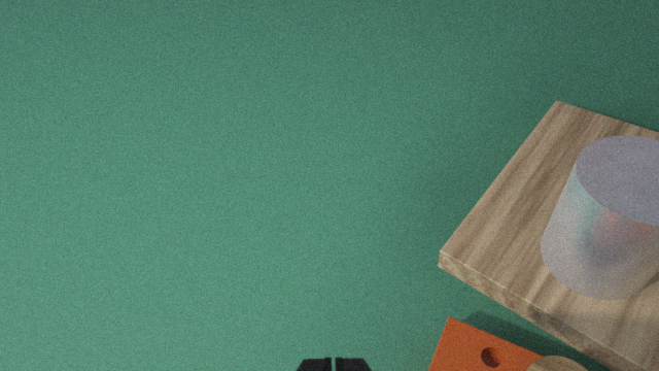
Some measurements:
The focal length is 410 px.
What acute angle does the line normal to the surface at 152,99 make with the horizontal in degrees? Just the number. 90
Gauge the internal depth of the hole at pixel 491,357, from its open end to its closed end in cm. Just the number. 0.6
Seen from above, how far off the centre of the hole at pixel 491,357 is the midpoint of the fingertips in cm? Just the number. 6.7
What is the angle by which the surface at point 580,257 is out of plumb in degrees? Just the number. 0
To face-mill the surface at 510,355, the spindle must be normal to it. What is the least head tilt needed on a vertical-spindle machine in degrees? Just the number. 0
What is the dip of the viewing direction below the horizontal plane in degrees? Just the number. 48
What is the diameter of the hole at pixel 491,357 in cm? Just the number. 0.9
